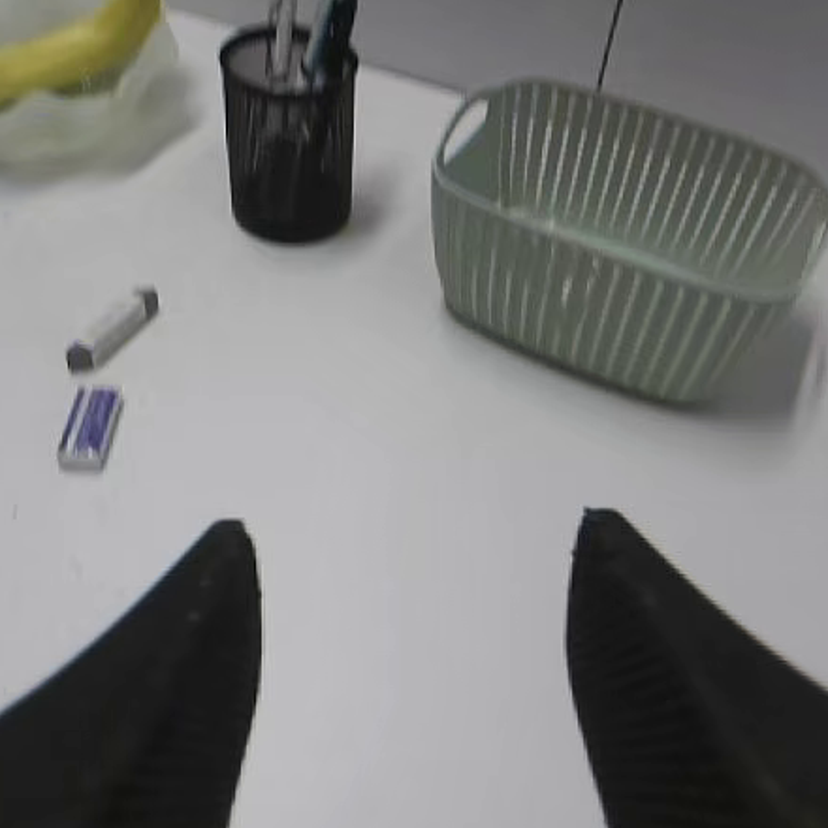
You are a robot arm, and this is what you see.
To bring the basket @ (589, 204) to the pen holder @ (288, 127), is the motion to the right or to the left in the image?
Left
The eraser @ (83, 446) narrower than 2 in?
Yes
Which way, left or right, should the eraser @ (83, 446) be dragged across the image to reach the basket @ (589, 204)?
Right
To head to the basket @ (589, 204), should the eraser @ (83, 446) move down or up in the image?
Up
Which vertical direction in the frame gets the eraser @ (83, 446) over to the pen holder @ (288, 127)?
Up
